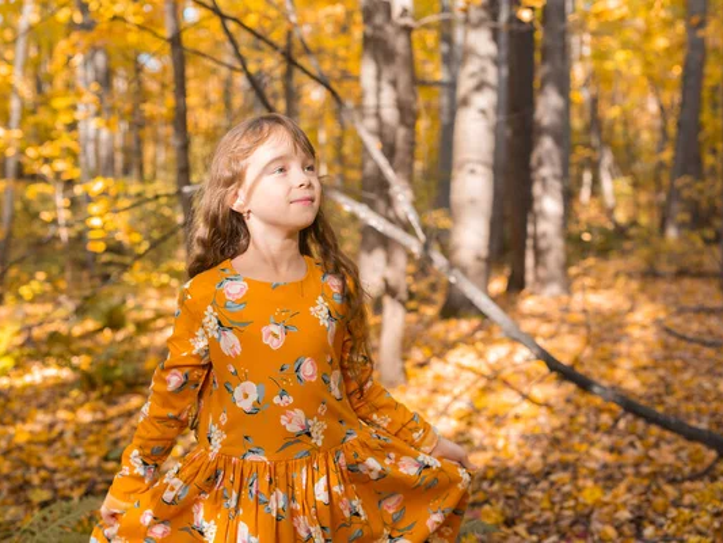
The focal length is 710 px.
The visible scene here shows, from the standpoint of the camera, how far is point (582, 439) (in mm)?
4618

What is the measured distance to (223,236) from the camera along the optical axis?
218 centimetres

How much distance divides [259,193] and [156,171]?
19.8m

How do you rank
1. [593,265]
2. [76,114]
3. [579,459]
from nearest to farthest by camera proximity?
1. [579,459]
2. [76,114]
3. [593,265]

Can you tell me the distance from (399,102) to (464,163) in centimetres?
136

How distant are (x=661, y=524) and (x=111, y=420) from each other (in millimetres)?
4080

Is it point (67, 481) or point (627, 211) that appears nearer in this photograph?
point (67, 481)

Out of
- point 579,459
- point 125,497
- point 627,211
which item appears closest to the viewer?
point 125,497

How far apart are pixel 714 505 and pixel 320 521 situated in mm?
2489

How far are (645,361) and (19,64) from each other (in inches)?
311

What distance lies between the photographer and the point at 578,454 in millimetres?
4409

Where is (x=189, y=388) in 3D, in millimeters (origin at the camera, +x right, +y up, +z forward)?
(-499, -340, 2056)

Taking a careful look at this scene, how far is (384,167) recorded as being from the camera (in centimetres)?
361

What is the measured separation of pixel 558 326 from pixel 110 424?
4.39 metres

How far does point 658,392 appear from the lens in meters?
5.29

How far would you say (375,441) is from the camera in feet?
7.01

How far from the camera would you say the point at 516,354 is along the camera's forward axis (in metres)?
6.39

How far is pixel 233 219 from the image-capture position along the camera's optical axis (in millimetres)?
2179

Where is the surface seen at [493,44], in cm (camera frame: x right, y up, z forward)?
(125, 216, 682)

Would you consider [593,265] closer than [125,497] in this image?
No

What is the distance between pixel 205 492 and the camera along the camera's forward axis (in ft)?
6.50

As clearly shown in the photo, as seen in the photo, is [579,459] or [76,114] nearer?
[579,459]

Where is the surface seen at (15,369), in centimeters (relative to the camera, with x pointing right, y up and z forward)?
(-335, -95, 684)
